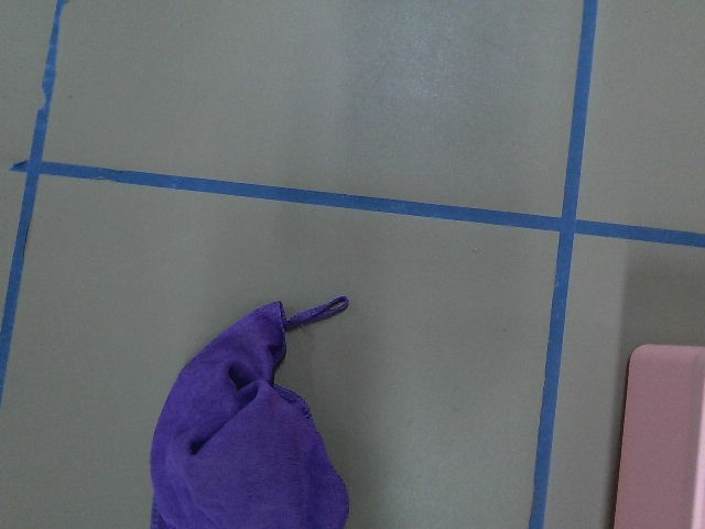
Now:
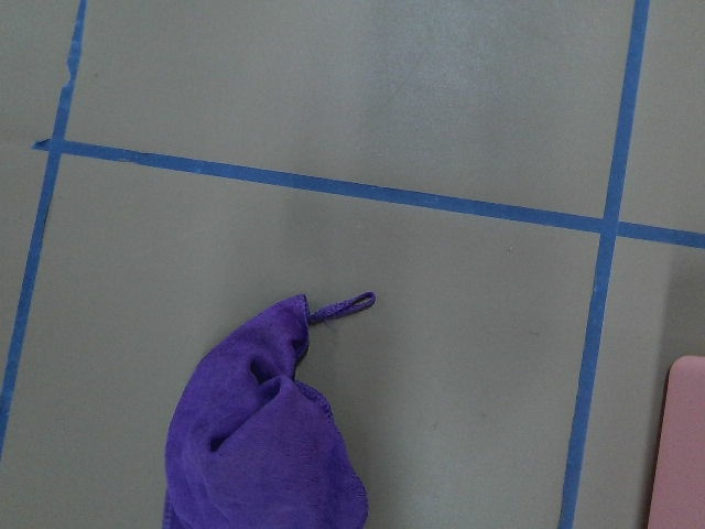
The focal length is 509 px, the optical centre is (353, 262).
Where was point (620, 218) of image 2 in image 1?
[577, 216]
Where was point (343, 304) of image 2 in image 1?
[317, 309]
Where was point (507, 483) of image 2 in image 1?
[481, 473]
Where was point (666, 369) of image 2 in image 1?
[627, 358]
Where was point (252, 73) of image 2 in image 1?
[222, 90]
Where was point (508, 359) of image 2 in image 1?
[477, 355]
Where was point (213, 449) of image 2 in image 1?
[193, 452]
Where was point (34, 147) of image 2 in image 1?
[12, 168]
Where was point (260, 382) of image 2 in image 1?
[239, 387]
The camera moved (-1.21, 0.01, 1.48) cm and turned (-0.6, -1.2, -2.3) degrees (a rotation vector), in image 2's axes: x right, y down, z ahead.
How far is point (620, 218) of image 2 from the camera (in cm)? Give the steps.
Same point in image 1: (577, 216)
Lens distortion: small
With the camera's turn undone = (577, 216) rotated by (0.6, 1.2, 2.3) degrees = (592, 219)
Shift in x = 592 − 620 = -28 px
Pixels from centre = 592 − 353 = 239 px
Depth = (focal length × move right − pixels from centre × move ahead) / shift = (509 × (-1.21) − 239 × 1.48) / (-28) = (-615.89 − 353.72) / (-28) = -969.61 / (-28) = 34.6 cm
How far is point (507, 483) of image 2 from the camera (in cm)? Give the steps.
Same point in image 1: (481, 473)
Lens distortion: small
With the camera's turn undone = (481, 473) rotated by (0.6, 1.2, 2.3) degrees = (483, 473)
Shift in x = 483 − 507 = -24 px
Pixels from centre = 483 − 353 = 130 px
Depth = (focal length × move right − pixels from centre × move ahead) / shift = (509 × (-1.21) − 130 × 1.48) / (-24) = (-615.89 − 192.4) / (-24) = -808.29 / (-24) = 33.7 cm
